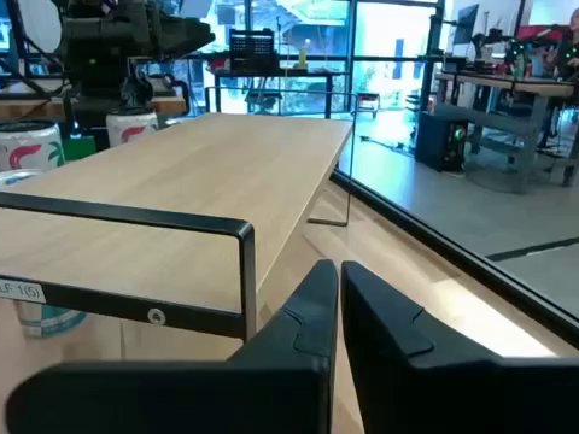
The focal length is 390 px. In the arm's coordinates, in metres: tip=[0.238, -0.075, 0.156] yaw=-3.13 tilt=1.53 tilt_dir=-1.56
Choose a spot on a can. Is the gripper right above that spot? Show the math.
Can: at (133, 122)
Going straight down, the gripper lands at: (339, 358)
Error right in the picture ~ -0.209 m
Error up in the picture ~ 0.351 m
Picture right, in the arm's axes = (cos(yaw), sin(yaw)) = (cos(-3.13), sin(-3.13)) = (-1.000, -0.012)
Picture up, in the arm's axes = (-sin(yaw), cos(yaw)) = (0.012, -1.000)
Move = error right * picture right + error up * picture up = -0.209 * (-1.000, -0.012) + 0.351 * (0.012, -1.000) = (0.213, -0.348) m
New position = tip + move = (0.238, -0.075) + (0.213, -0.348) = (0.451, -0.423) m
Length of the move = sqrt(0.213**2 + (-0.348)**2) = 0.408 m
Lined up (within 0.02 m)? 0.408 >= 0.02, so no
